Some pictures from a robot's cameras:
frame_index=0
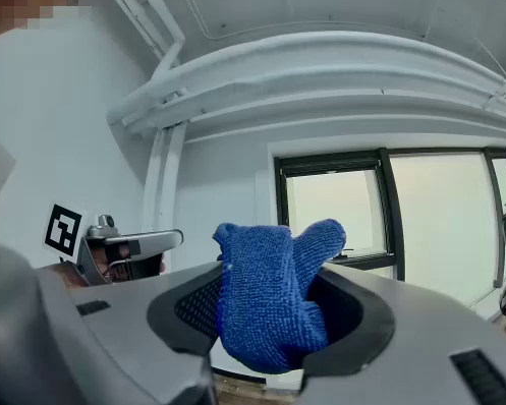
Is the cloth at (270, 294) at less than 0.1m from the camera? Yes
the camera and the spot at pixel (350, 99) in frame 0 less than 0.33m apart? No
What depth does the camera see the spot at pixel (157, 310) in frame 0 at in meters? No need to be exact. 0.05m
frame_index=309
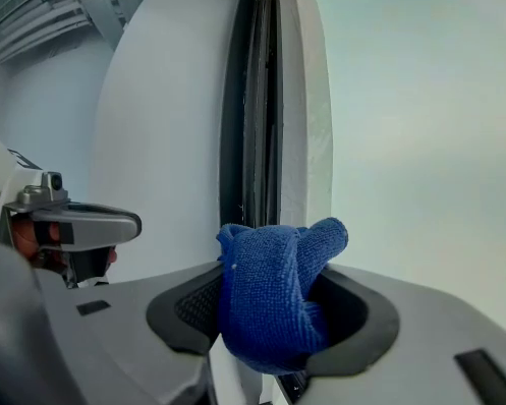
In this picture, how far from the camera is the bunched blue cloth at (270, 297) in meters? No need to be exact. 0.07m
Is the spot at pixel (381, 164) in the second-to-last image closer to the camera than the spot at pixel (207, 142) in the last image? No
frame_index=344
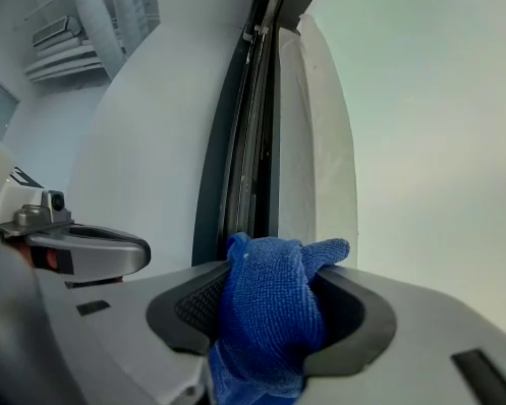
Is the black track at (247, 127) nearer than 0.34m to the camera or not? Yes
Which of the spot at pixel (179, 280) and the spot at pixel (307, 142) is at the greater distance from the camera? The spot at pixel (307, 142)
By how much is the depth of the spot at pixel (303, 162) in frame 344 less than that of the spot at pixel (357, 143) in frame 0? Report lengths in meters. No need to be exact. 0.78m
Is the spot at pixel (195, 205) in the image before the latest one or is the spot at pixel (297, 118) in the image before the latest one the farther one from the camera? The spot at pixel (195, 205) in the image before the latest one
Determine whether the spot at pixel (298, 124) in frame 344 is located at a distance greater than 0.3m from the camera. No
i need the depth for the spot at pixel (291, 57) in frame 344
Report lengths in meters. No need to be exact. 0.18m
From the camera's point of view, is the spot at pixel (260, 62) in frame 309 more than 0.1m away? Yes
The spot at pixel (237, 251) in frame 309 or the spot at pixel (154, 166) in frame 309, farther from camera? The spot at pixel (154, 166) in frame 309
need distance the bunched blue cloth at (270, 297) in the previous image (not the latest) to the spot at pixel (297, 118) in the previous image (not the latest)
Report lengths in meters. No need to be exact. 0.23m
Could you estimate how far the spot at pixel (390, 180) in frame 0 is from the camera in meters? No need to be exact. 0.93m
